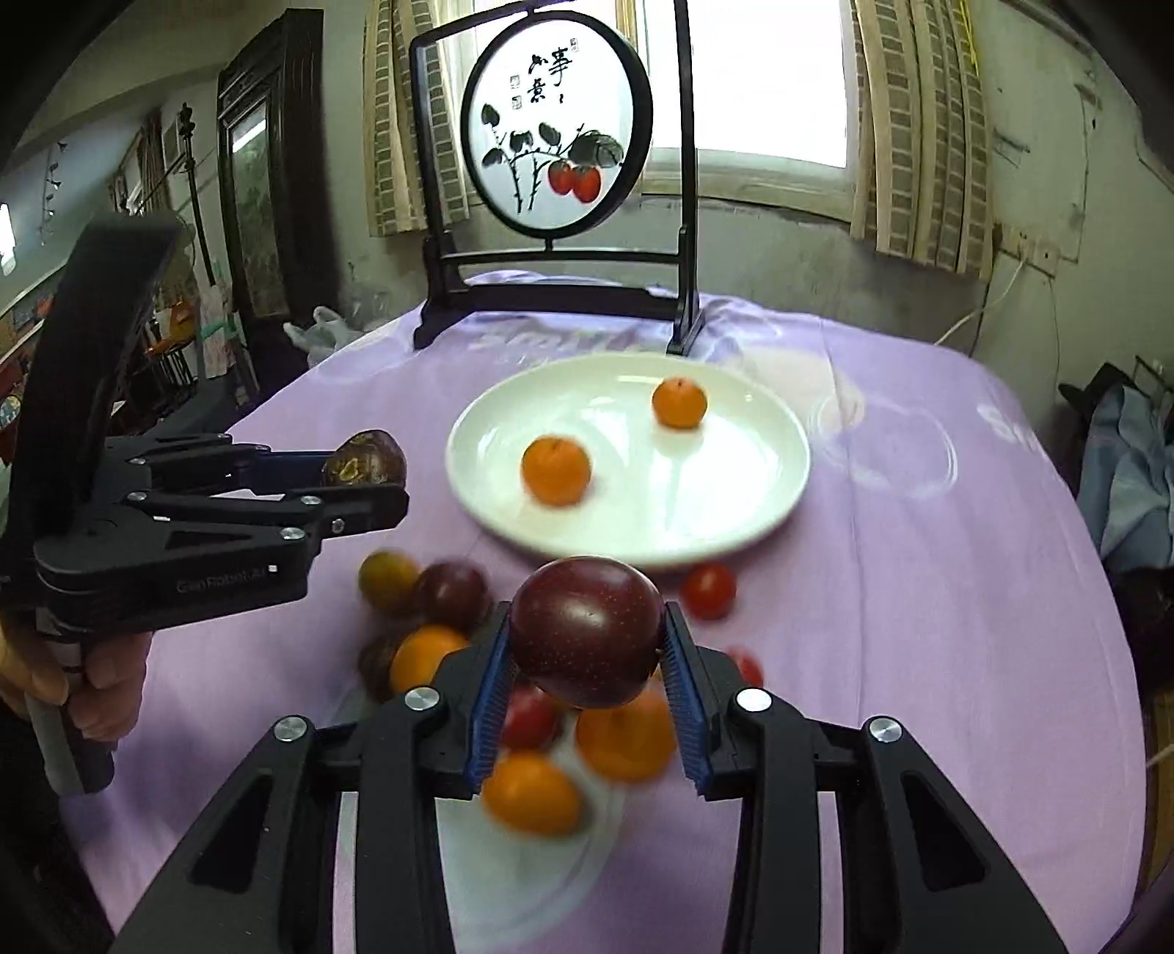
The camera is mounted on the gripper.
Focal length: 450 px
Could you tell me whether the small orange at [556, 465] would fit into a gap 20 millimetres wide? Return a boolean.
false
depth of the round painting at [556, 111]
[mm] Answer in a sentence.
The estimated depth of the round painting at [556, 111] from the camera is 357 millimetres.
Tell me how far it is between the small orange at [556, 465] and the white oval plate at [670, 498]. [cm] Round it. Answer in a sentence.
The straight-line distance between the small orange at [556, 465] and the white oval plate at [670, 498] is 8 centimetres.
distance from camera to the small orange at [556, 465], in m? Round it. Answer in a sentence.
The range from the camera to the small orange at [556, 465] is 0.28 metres.
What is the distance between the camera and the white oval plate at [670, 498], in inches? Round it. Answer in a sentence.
From where the picture was taken, the white oval plate at [670, 498] is about 12 inches away.
